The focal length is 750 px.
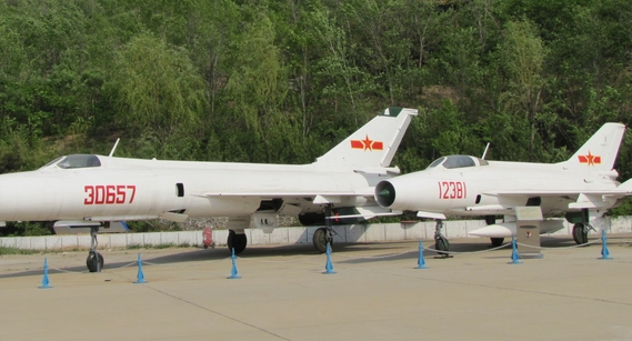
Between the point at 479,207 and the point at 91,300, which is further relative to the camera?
the point at 479,207

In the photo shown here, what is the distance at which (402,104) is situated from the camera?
36631 mm

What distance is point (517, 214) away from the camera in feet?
56.1

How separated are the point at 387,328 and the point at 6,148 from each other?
82.6ft

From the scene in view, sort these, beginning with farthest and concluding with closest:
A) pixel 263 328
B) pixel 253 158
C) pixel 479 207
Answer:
pixel 253 158, pixel 479 207, pixel 263 328

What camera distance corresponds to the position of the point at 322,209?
20719 mm

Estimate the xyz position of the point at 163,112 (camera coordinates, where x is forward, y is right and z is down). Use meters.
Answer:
(33.33, -6.79, -2.58)

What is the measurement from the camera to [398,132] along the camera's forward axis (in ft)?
75.6

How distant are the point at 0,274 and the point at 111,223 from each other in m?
2.76

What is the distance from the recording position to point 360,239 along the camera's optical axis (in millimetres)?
25366

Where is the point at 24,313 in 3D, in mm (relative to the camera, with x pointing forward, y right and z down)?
(10105, -3952, 1948)

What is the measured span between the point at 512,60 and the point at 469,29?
18.5ft

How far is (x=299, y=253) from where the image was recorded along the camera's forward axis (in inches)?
814

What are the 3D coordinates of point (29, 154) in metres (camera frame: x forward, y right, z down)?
(30.02, -11.62, -0.62)

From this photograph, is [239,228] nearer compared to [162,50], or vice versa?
[239,228]

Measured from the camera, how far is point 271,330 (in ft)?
27.4

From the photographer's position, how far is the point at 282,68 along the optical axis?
34699mm

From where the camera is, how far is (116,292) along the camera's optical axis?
1217 centimetres

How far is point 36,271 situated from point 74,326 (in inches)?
332

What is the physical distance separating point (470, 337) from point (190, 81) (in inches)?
1101

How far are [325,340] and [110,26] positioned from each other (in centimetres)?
3587

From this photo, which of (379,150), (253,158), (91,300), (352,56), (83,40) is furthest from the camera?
(83,40)

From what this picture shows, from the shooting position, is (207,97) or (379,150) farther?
(207,97)
